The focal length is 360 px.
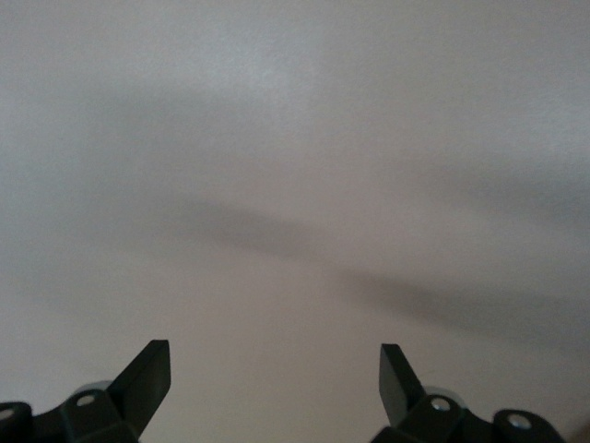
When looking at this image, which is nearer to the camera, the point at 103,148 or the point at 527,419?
the point at 527,419

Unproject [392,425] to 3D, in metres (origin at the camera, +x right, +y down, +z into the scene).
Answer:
(0.035, 0.073, 0.130)

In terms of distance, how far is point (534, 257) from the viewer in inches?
10.09

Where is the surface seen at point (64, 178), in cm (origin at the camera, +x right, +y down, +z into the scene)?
(-22.6, -4.5, 34.4)

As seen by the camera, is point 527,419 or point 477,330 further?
point 477,330

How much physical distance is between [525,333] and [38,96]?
46.4 centimetres

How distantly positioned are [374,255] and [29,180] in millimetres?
346

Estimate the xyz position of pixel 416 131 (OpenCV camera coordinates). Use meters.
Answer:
(0.084, -0.067, 0.254)

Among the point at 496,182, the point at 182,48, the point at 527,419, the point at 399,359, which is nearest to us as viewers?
the point at 527,419

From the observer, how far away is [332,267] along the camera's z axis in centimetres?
29.8

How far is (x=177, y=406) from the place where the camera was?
1.272ft

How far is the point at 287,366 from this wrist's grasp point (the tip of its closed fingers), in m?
0.187

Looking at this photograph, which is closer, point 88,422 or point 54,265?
point 88,422

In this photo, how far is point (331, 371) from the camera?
0.325 metres

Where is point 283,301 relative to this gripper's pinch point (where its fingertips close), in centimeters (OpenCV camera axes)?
(-0.3, 0.5, 15.4)

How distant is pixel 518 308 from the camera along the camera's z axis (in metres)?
0.269

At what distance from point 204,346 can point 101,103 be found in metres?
0.245

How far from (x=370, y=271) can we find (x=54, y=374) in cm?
40.2

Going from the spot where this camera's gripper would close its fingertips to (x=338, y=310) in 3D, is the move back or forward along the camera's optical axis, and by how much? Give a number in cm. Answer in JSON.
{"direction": "forward", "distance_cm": 14.3}

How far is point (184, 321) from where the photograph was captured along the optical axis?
353 millimetres

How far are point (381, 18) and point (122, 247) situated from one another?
0.300m

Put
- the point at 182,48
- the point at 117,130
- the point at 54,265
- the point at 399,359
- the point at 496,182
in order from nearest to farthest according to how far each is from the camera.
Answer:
the point at 399,359, the point at 496,182, the point at 182,48, the point at 117,130, the point at 54,265

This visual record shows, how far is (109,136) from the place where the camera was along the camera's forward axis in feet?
1.047

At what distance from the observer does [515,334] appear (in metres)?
0.274

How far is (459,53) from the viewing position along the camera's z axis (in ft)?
0.769

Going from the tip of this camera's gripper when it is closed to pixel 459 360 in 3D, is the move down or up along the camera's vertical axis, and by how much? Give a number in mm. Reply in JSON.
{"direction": "down", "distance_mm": 49}

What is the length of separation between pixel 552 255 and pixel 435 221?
0.275 ft
